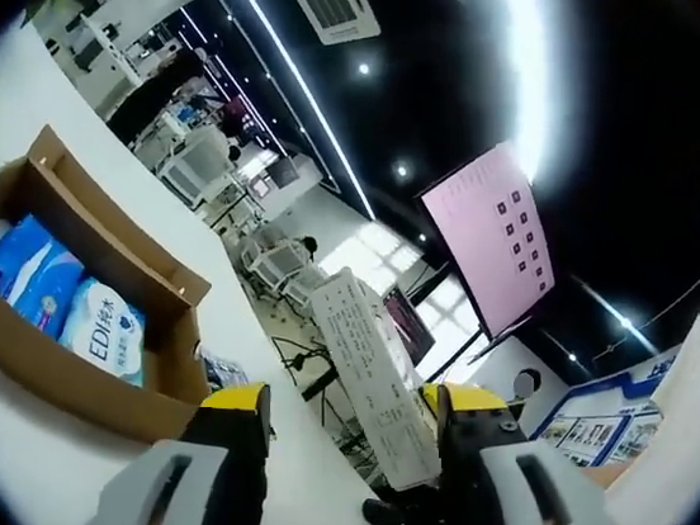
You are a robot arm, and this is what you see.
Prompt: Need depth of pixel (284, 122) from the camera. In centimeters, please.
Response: Its depth is about 559.7cm.

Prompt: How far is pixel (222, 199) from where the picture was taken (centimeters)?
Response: Estimated at 487.6cm.

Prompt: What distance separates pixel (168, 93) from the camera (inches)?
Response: I'd estimate 65.0in.

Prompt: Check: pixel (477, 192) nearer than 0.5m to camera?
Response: no

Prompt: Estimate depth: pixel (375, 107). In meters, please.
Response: That's 3.091m.

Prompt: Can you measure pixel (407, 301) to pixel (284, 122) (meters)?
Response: approx 6.194m

